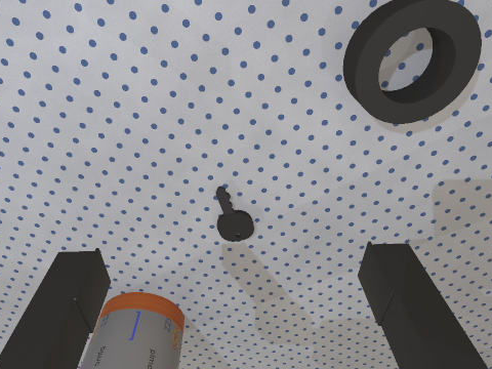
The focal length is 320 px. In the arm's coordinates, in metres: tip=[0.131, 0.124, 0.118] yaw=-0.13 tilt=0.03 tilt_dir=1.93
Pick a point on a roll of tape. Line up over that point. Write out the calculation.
Roll of tape: at (441, 68)
Where the gripper would land: (233, 150)
Offset right in the image ≈ 0.097 m
Offset up in the image ≈ 0.046 m
Image right, in the arm's axes = (cos(yaw), sin(yaw)) = (cos(-0.13), sin(-0.13)) = (0.992, -0.130)
Image up, in the arm's axes = (-sin(yaw), cos(yaw)) = (0.130, 0.992)
Move = offset right × image right + offset up × image up = 0.097 × (0.992, -0.130) + 0.046 × (0.130, 0.992) = (0.102, 0.033) m
New position = tip + move = (0.131, 0.124) + (0.102, 0.033) = (0.233, 0.157) m
Length of the move = √(0.102² + 0.033²) = 0.107 m
Lined up to begin with (within 0.02 m)? 0.107 ≥ 0.02, so no
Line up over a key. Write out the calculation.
Key: at (233, 219)
Where the gripper would land: (233, 150)
Offset right in the image ≈ -0.001 m
Offset up in the image ≈ -0.048 m
Image right, in the arm's axes = (cos(yaw), sin(yaw)) = (cos(-0.13), sin(-0.13)) = (0.992, -0.130)
Image up, in the arm's axes = (-sin(yaw), cos(yaw)) = (0.130, 0.992)
Move = offset right × image right + offset up × image up = -0.001 × (0.992, -0.130) + (-0.048) × (0.130, 0.992) = (-0.007, -0.047) m
New position = tip + move = (0.131, 0.124) + (-0.007, -0.047) = (0.124, 0.077) m
Length of the move = √((-0.007)² + (-0.047)²) = 0.048 m
Lined up to begin with (within 0.02 m)? 0.048 ≥ 0.02, so no
